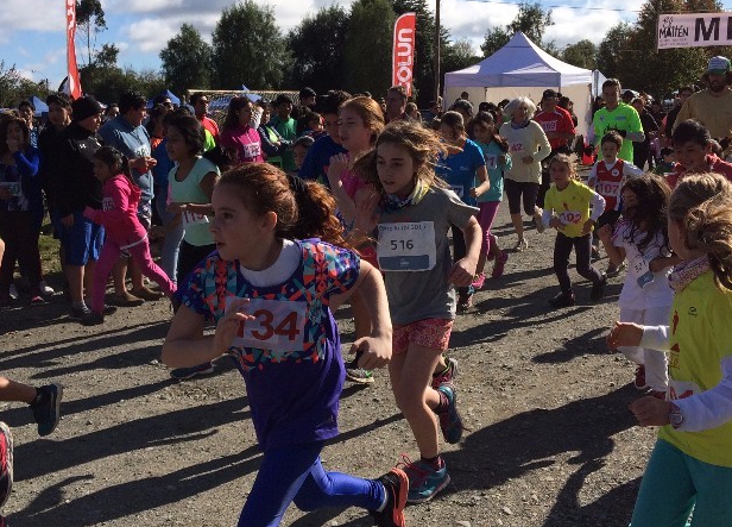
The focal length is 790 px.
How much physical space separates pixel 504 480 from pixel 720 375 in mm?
1840

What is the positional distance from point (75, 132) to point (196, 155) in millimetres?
1904

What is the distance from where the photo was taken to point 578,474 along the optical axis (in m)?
4.27

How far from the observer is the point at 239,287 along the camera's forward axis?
2.81 m

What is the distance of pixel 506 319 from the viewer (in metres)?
7.32

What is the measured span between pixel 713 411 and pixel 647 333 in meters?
0.61

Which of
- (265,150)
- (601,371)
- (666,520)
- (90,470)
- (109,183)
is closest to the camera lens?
(666,520)

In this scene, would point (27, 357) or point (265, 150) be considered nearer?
point (27, 357)

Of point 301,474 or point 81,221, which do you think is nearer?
point 301,474

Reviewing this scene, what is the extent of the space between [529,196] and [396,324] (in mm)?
6992

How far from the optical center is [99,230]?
25.1 ft

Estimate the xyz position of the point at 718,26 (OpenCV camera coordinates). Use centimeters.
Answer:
(1228, -827, 2768)

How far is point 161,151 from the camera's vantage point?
750cm

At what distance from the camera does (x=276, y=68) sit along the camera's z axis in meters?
66.8

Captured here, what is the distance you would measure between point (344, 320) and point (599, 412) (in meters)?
2.84

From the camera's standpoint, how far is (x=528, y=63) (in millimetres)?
23425

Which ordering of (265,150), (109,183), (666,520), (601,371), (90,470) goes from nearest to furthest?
(666,520), (90,470), (601,371), (109,183), (265,150)

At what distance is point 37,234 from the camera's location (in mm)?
8246

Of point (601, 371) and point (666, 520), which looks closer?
point (666, 520)

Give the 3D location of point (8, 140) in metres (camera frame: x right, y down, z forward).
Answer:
(-3.80, -1.30, 8.29)

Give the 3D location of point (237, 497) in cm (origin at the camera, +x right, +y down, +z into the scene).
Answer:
(-66, 119, 410)

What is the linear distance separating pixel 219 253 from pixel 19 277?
7196 millimetres

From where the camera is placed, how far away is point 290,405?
285 centimetres
